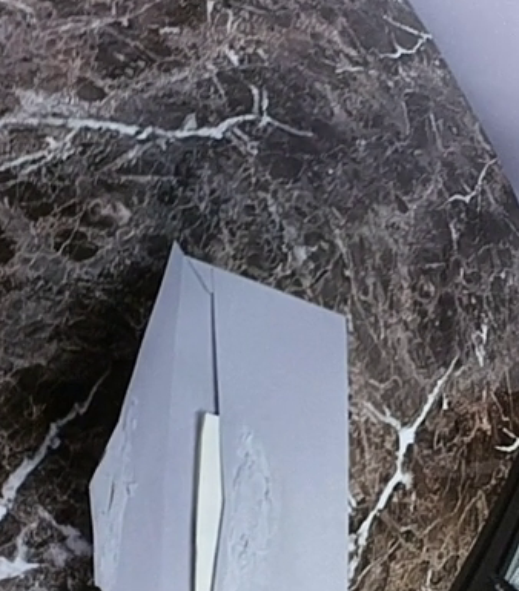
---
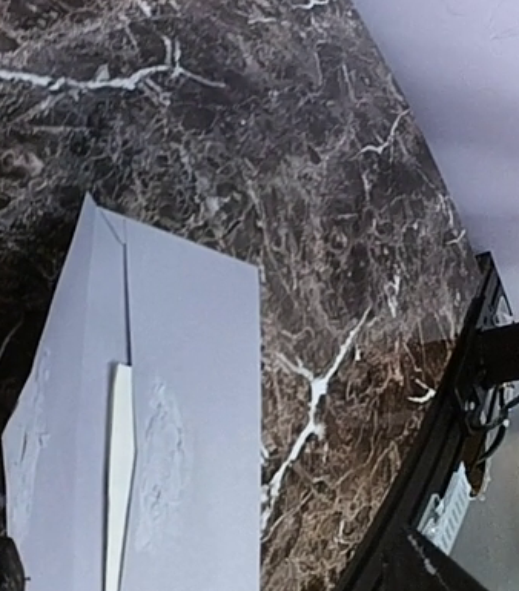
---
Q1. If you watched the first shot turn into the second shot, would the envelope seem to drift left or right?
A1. left

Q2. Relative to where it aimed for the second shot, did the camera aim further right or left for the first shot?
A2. left

